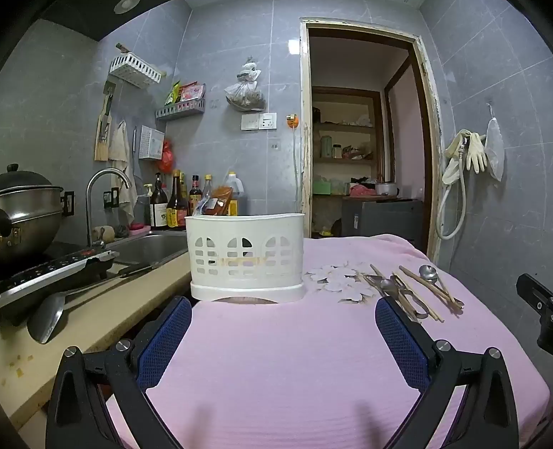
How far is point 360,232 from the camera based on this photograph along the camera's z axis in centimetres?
134.5

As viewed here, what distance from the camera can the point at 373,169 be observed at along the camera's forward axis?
2163 millimetres

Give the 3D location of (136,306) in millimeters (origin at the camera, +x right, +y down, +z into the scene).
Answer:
(-216, 122, 267)

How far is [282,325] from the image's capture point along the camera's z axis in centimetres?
25.4

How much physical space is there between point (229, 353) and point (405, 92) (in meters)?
2.082

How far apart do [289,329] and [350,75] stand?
101.51 inches

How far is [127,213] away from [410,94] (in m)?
2.061

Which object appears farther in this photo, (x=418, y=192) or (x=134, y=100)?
(x=418, y=192)

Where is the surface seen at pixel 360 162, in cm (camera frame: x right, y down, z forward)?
(90.5, -68.2, 218.4)

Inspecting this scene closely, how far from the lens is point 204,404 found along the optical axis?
0.412 ft

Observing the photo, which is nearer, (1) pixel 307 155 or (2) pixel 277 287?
(2) pixel 277 287

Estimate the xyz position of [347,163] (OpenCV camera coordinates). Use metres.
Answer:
(0.758, -0.663, 2.220)

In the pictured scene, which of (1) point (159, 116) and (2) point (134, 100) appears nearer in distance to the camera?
(2) point (134, 100)

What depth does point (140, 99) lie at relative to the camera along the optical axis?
78.2 centimetres

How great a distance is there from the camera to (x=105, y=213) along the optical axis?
68.5 centimetres

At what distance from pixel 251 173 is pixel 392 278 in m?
0.808

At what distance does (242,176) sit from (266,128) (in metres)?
0.258

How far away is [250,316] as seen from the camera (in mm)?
275

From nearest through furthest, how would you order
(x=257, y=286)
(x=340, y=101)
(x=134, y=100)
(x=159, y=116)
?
(x=257, y=286)
(x=134, y=100)
(x=159, y=116)
(x=340, y=101)

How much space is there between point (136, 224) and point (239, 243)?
0.783m

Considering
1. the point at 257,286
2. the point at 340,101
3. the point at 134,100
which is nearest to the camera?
the point at 257,286

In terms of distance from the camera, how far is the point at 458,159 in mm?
730

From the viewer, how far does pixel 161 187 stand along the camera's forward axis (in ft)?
2.988
